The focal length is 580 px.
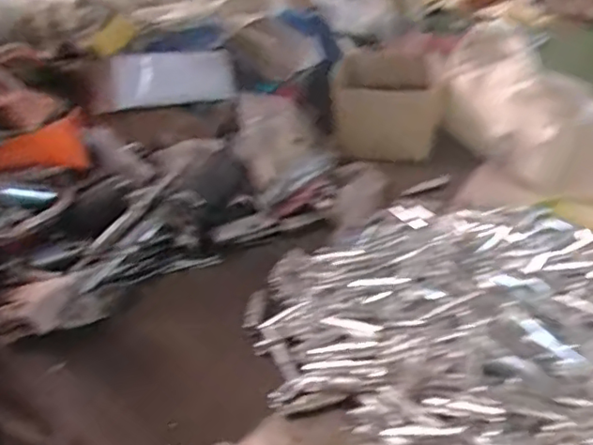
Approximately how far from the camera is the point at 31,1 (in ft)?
2.586

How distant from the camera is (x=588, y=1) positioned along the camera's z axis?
137.9cm

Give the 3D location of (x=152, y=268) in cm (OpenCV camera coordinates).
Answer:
(-14.9, 4.8, 59.8)

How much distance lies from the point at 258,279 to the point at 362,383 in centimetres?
19.7

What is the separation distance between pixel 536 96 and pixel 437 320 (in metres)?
0.350

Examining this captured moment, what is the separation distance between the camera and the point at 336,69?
32.40 inches

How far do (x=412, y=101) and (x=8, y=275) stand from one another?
56.4 cm

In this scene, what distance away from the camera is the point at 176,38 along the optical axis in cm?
75.1

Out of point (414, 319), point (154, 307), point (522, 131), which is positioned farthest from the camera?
point (522, 131)

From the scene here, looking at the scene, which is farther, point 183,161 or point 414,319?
point 183,161

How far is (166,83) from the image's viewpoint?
0.751 m

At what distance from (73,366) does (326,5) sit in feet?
2.864

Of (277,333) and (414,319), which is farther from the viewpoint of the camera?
(277,333)

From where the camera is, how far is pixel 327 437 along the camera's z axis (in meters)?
0.427

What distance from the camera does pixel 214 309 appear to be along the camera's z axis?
576 mm

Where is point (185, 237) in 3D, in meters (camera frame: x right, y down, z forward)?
(-0.120, 0.016, 0.623)

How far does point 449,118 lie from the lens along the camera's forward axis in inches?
31.59

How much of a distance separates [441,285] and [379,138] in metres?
0.404

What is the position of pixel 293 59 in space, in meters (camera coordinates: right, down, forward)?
(-0.005, -0.232, 0.832)

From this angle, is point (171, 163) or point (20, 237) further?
point (171, 163)

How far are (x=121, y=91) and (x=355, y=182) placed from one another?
0.312 metres

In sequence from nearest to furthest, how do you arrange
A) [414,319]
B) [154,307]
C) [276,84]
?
[414,319]
[154,307]
[276,84]

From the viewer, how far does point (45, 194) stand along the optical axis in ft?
2.008
